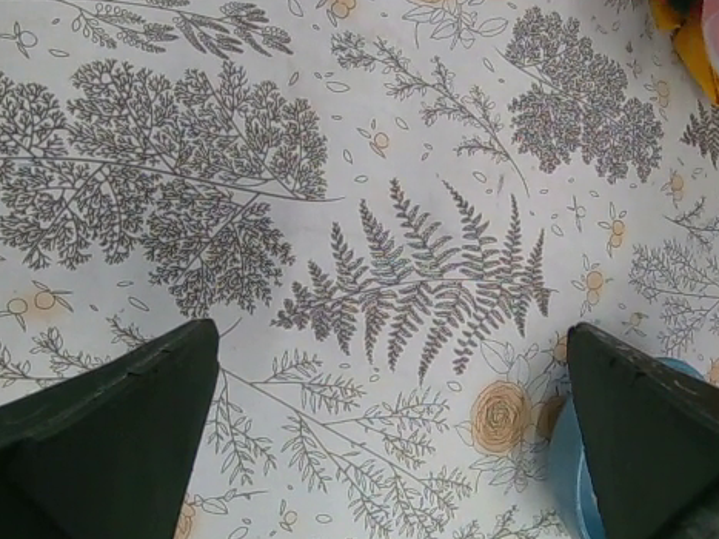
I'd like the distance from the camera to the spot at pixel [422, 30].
The spot at pixel [422, 30] sits about 0.292 m away.

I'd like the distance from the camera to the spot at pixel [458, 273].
The spot at pixel [458, 273] sits about 0.306 m away.

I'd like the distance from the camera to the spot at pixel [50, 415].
The spot at pixel [50, 415] sits about 0.089 m away.

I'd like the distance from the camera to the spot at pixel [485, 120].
The spot at pixel [485, 120] sits about 0.309 m away.

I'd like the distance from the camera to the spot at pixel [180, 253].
The spot at pixel [180, 253] sits about 0.252 m away.

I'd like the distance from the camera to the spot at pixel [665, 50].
The spot at pixel [665, 50] sits about 0.363 m away.

